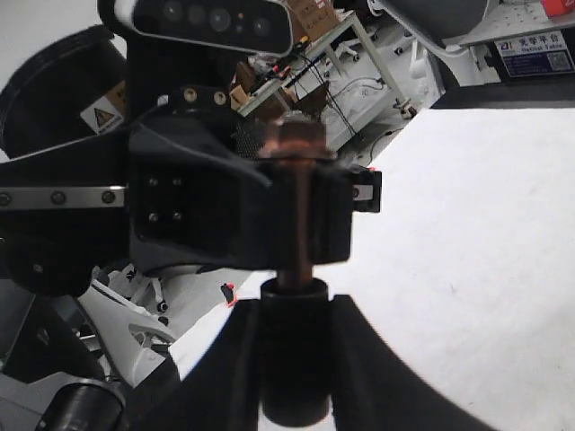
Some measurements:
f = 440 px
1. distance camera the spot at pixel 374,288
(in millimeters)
521 mm or so.
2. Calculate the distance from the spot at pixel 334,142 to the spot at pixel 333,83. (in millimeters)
Somewhere around 575 mm.
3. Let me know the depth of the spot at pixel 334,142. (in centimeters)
235.0 cm or so.
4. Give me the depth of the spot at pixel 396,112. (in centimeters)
247.4 cm from the camera.
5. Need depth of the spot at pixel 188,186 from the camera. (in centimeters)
15.8 cm from the camera.
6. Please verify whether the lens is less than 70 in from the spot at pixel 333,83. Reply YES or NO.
NO
